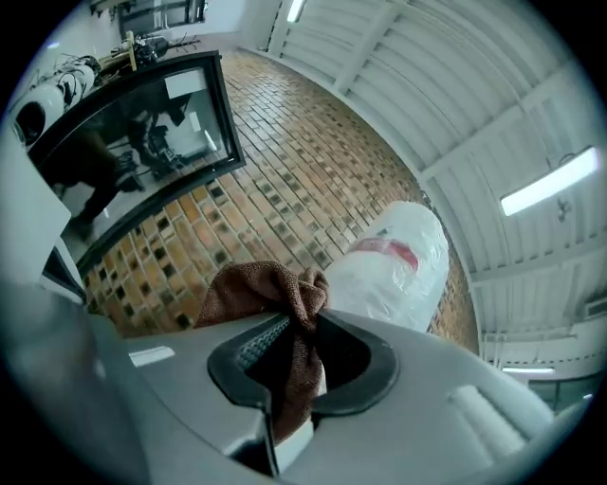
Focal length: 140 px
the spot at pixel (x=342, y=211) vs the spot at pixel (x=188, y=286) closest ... the spot at pixel (x=188, y=286)
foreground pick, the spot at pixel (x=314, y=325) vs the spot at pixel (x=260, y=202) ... the spot at pixel (x=314, y=325)
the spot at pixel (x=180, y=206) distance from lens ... 17.0 inches
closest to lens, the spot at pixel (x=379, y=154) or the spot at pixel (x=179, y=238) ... the spot at pixel (x=179, y=238)
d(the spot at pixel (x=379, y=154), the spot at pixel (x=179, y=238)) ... 55.0 inches
